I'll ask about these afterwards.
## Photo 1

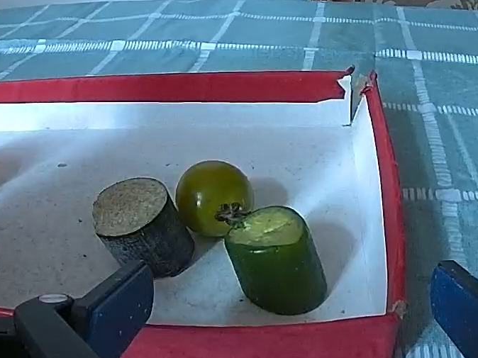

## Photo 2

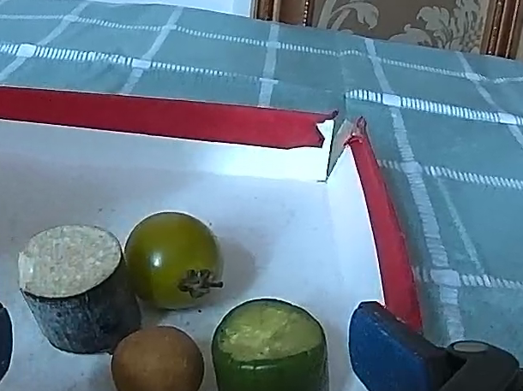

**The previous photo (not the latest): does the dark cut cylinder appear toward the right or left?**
left

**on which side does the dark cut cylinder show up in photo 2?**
left

